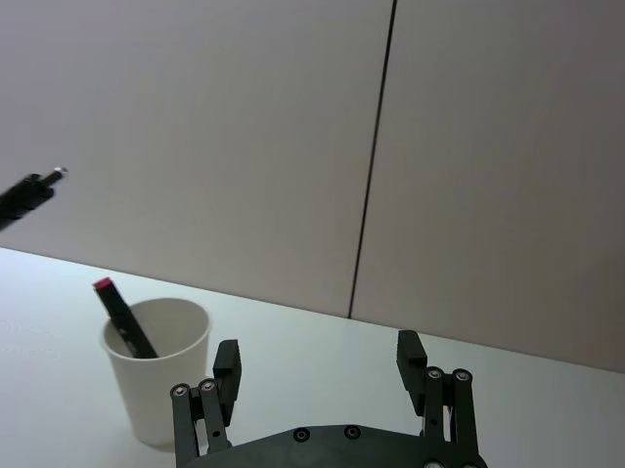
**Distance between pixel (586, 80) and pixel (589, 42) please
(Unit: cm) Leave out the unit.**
3.3

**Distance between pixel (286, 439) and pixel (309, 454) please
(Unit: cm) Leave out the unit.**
0.8

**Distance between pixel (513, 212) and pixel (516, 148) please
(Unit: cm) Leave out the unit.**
7.3

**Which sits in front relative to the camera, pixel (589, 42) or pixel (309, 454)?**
pixel (309, 454)

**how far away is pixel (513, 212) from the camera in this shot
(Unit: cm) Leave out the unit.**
43.2

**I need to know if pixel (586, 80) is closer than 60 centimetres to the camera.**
Yes.

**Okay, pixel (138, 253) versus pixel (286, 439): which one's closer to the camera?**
pixel (286, 439)

